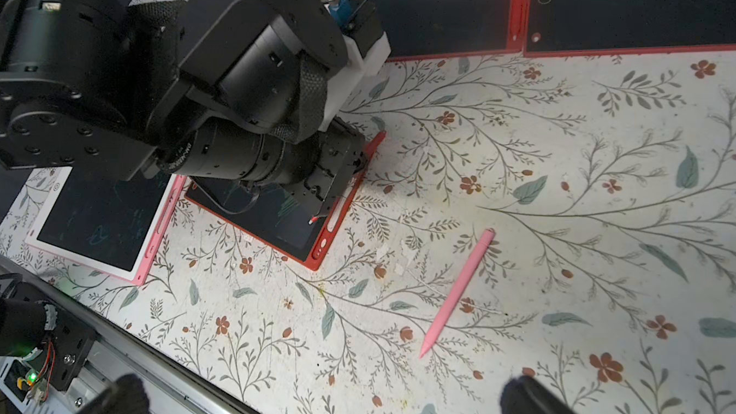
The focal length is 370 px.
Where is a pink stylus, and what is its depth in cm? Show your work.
Pixel: (472, 265)
Endpoints: (419, 356), (492, 229)
Size in the image = √((492 - 419)² + (356 - 229)²) = 146 px
Actual size ≈ 12.1 cm
Distance from the camera = focal length · actual size / size in the image = 370 · 12.1 / 146 = 30.7 cm
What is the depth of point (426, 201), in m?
0.360
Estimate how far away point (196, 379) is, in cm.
38.9
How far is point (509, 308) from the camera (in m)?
0.299
